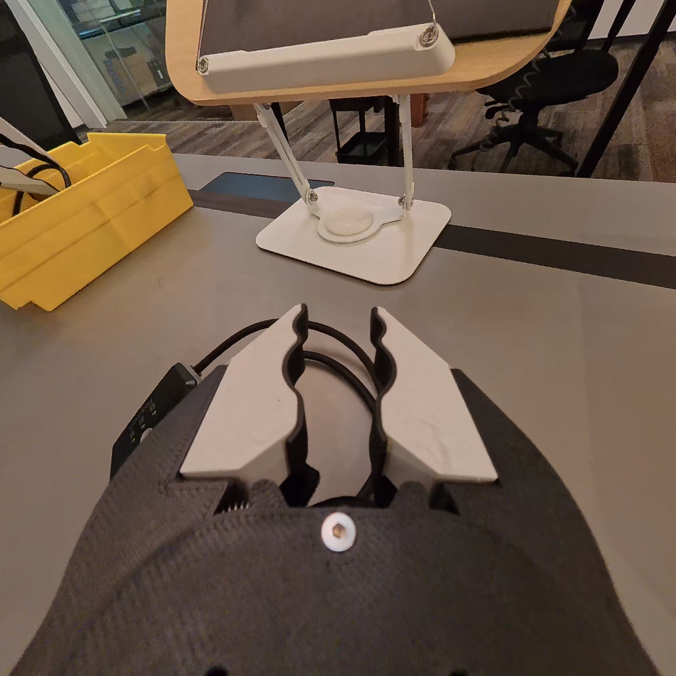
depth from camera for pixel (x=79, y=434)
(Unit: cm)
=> 25.2
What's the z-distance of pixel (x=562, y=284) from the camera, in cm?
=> 26.9
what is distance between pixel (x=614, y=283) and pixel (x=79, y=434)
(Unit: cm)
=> 50.2
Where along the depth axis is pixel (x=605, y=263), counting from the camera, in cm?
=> 27.5
